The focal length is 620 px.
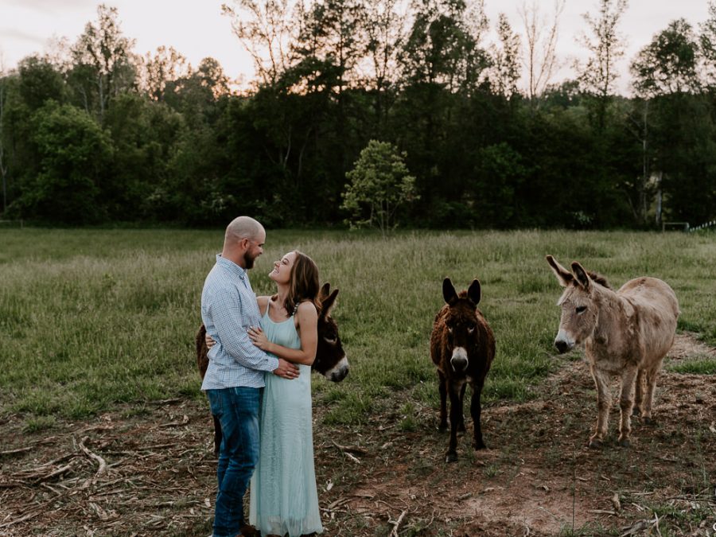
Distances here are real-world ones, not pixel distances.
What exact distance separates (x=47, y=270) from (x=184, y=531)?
50.1ft

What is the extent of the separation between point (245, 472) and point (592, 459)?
3.47m

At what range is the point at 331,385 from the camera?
27.9ft

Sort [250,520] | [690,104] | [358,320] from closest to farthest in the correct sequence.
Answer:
[250,520], [358,320], [690,104]

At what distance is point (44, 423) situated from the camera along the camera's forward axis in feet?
24.6

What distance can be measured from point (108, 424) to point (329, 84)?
43590 mm

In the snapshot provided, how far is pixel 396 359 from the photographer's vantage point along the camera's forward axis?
9212 mm

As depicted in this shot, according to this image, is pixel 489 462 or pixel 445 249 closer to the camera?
pixel 489 462

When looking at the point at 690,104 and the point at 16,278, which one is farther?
the point at 690,104

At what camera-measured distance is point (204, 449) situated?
664 centimetres

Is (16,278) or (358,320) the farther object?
(16,278)

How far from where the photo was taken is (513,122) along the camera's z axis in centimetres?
4928

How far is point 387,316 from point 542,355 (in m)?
3.30

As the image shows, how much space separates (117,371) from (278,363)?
18.5ft

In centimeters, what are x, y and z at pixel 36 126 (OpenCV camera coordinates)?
(-2828, -1252, 5478)

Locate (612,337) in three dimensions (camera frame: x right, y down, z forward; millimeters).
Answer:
(2521, 684, 6085)

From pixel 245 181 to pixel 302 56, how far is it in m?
10.8

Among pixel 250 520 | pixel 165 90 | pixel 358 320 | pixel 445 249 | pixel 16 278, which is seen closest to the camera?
pixel 250 520

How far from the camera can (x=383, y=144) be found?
36796mm

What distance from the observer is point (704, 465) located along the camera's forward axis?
5744 millimetres

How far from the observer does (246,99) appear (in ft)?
162

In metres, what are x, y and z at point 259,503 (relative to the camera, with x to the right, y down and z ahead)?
(-0.75, 1.80, 4.75)

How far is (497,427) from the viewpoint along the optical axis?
696 cm
